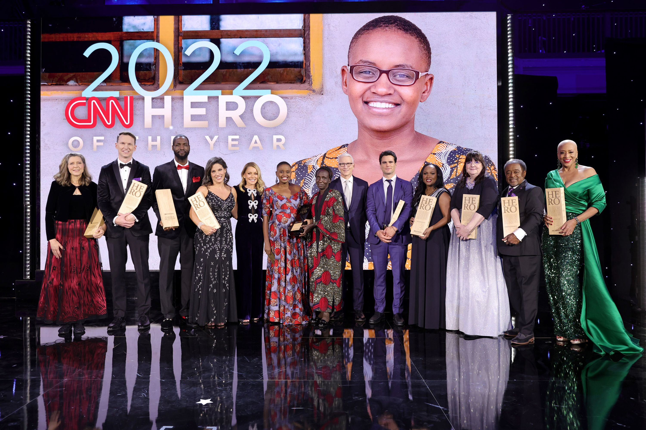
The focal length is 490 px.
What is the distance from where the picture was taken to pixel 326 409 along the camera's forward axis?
2785mm

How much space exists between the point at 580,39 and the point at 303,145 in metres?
5.12

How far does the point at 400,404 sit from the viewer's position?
2.86m

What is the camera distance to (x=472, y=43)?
20.7 ft

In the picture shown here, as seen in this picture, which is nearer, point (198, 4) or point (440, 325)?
point (440, 325)

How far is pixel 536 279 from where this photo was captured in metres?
4.36

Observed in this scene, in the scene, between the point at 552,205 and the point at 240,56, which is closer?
the point at 552,205

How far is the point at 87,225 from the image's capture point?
4785 millimetres

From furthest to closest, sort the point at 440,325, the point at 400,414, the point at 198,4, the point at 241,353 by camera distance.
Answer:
the point at 198,4 > the point at 440,325 > the point at 241,353 > the point at 400,414

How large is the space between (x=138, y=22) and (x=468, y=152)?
15.0ft

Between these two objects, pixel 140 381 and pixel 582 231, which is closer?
pixel 140 381

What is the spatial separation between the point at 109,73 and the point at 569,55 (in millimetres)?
7110

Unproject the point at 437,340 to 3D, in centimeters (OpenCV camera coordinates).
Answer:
(105, 115, 449)

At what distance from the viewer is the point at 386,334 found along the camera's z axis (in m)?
4.77

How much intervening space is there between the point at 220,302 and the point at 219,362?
1.25 meters

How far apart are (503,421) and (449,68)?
189 inches

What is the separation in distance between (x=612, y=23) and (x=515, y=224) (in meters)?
5.58

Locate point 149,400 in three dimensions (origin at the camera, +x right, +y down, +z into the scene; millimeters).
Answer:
(-1039, 1109, 2932)

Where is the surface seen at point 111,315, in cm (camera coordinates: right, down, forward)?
(-254, 120, 589)

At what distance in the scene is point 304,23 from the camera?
20.9 feet

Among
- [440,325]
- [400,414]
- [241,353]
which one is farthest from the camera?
[440,325]

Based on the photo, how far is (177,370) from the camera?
11.6ft

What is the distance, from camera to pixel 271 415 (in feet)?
8.85
